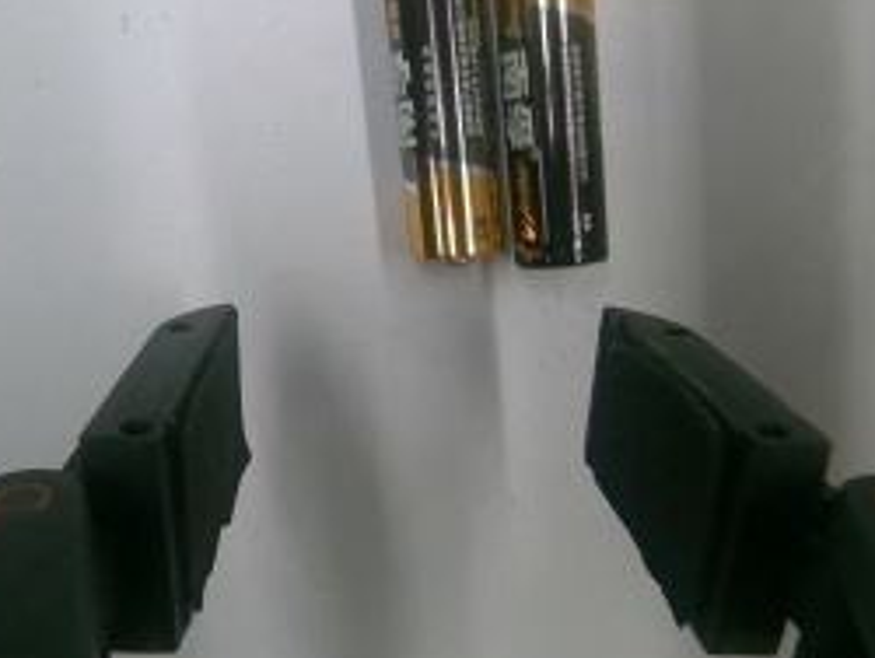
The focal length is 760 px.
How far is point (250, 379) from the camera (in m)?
0.13
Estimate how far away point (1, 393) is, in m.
0.13
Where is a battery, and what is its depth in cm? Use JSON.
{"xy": [463, 232], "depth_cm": 11.1}
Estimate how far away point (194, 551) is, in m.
0.08
